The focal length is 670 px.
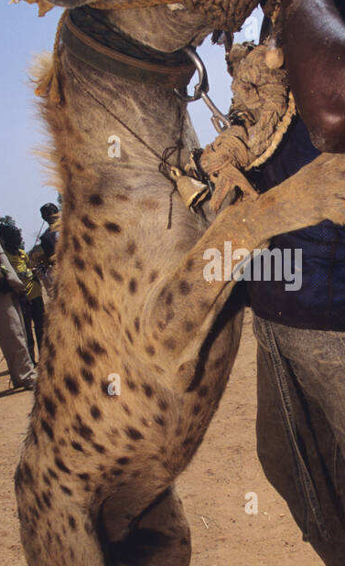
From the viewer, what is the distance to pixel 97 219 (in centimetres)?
263

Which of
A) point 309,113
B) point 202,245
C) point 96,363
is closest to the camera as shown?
point 309,113

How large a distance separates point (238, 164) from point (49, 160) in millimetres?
1089

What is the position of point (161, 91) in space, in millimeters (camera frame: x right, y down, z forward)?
(-40, -789, 2820)

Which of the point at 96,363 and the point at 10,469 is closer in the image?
the point at 96,363

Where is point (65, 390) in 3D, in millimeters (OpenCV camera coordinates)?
(-424, 435, 2734)

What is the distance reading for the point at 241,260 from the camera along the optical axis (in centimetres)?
211

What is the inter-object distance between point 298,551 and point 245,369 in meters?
3.61

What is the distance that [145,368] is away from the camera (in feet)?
8.25

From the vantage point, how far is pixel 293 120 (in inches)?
78.7

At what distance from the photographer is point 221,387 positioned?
2626 mm

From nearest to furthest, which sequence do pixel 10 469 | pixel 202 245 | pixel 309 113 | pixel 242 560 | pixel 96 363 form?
pixel 309 113 → pixel 202 245 → pixel 96 363 → pixel 242 560 → pixel 10 469

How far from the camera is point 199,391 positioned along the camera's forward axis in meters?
2.55

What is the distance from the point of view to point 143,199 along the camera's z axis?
8.53ft

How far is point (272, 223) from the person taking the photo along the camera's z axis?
1.98m

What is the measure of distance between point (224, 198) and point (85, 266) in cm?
73

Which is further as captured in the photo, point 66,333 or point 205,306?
point 66,333

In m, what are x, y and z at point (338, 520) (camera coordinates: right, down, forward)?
(0.71, 1.02, 2.76)

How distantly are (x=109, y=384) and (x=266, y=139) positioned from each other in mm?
1141

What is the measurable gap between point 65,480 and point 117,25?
1.80 meters

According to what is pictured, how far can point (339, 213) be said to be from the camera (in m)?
1.75

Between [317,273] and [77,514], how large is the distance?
1558mm

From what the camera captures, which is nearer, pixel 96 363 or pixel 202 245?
pixel 202 245
